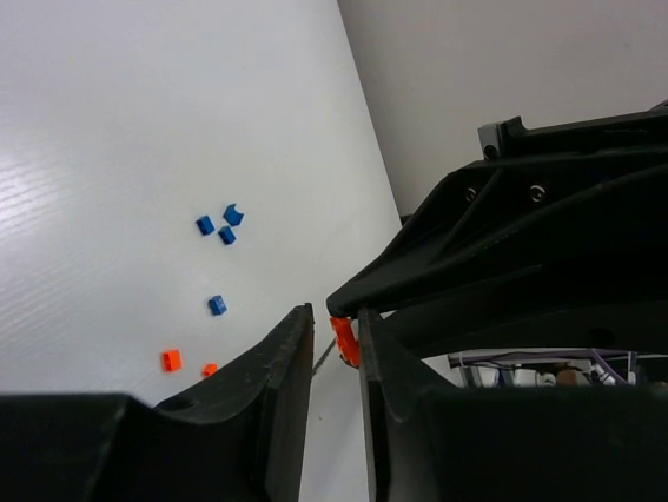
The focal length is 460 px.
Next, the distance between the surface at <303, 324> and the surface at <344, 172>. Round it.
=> 59 centimetres.
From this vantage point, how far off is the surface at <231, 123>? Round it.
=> 49 centimetres.
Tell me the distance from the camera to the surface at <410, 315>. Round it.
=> 16 centimetres.
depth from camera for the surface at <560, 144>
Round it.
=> 17 centimetres.
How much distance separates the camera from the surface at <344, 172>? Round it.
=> 71 centimetres.
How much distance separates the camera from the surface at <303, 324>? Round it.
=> 14 centimetres.
